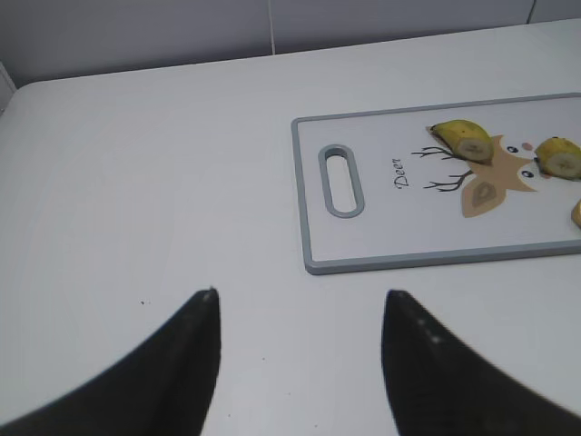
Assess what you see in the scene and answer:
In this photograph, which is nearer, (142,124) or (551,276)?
(551,276)

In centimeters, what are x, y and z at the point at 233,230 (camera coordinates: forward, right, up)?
(45.7, -6.1, -2.6)

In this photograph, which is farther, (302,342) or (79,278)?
(79,278)

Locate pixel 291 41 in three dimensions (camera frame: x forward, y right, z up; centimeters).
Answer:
(68.7, -0.2, 25.1)

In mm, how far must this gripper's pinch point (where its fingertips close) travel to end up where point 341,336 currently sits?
264

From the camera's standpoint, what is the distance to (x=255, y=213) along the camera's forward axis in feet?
1.546

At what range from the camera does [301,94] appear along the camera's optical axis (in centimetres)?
61.0

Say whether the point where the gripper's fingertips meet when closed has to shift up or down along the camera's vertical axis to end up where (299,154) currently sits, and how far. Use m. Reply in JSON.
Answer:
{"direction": "up", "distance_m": 0.092}

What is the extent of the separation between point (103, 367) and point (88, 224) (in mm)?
170

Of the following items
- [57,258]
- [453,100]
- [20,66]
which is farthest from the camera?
[20,66]

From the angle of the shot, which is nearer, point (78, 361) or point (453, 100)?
point (78, 361)

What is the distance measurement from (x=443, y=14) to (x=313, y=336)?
538mm

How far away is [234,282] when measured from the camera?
0.415m

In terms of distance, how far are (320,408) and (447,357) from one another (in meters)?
0.278

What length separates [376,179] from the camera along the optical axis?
0.484 m

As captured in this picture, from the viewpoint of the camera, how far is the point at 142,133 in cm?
58.1

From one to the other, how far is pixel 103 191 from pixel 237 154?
158 millimetres

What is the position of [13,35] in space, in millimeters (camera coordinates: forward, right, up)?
(651, -406, 246)

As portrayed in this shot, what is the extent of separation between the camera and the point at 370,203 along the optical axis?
462 millimetres

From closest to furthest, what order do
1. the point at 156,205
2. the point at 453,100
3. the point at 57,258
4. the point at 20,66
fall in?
the point at 57,258
the point at 156,205
the point at 453,100
the point at 20,66

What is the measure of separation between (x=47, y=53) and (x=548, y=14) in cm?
75.9

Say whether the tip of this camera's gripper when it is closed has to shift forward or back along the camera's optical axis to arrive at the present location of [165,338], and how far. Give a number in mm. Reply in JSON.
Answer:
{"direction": "back", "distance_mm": 29}

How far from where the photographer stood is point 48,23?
642mm

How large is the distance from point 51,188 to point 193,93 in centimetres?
22.8

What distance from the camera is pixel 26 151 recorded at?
0.577 m

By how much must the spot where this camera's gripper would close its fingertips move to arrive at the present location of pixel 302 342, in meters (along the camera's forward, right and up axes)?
(0.249, 0.006, -0.082)

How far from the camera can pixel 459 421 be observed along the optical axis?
0.224ft
